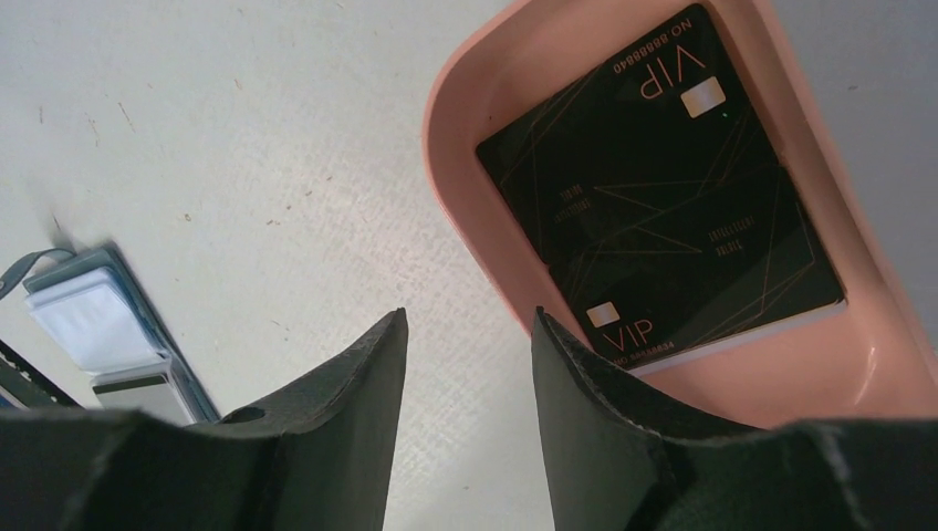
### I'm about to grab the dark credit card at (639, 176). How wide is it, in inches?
The dark credit card at (639, 176): about 3.3 in.

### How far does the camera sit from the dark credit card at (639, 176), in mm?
It's 165 mm away.

